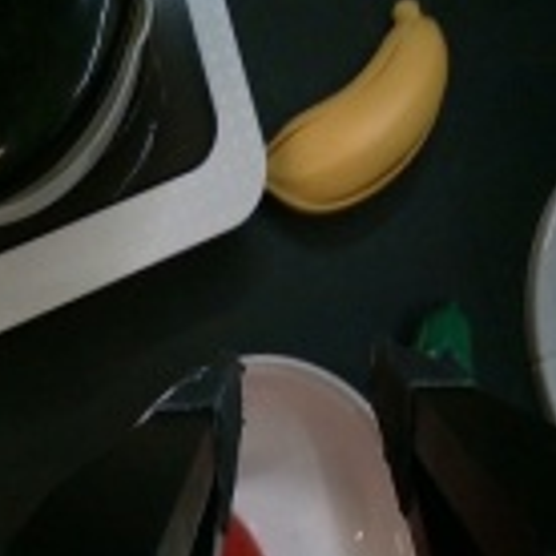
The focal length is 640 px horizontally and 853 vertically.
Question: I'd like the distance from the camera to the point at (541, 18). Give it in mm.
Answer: 297 millimetres

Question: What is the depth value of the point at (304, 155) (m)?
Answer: 0.253 metres

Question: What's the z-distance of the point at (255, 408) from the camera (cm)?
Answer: 24.9 centimetres

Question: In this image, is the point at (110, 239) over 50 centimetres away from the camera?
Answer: No

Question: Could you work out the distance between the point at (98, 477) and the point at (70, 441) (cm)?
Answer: 16.2 centimetres

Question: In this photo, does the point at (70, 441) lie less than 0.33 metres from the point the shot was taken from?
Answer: Yes

